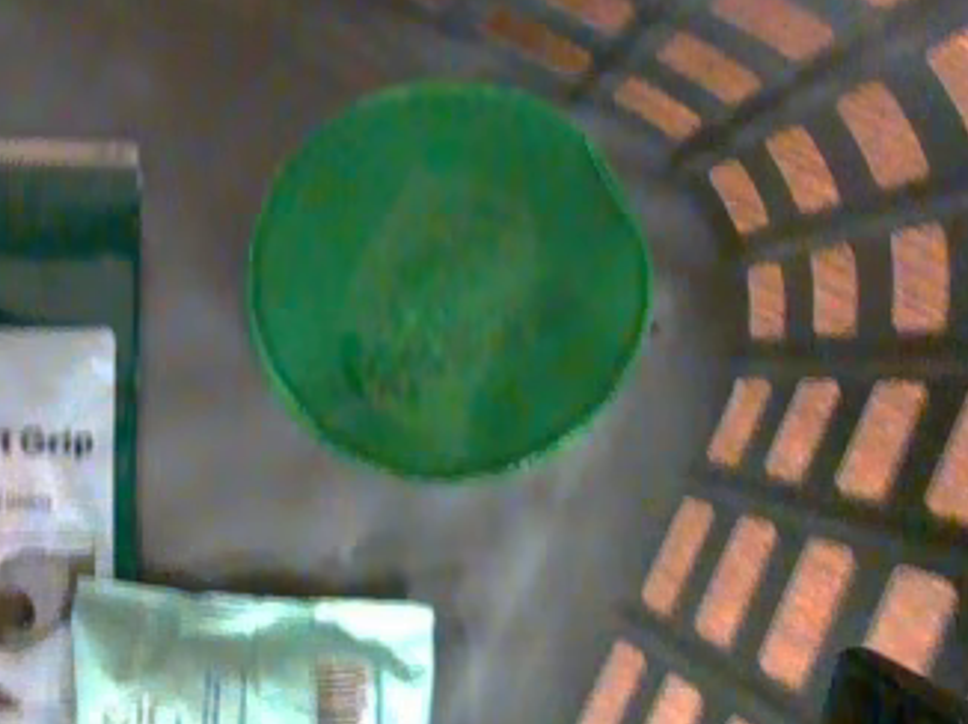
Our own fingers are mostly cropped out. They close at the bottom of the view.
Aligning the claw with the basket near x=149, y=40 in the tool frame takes 50 mm to the left and 41 mm up.
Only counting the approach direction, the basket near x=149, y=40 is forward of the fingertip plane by 177 mm.
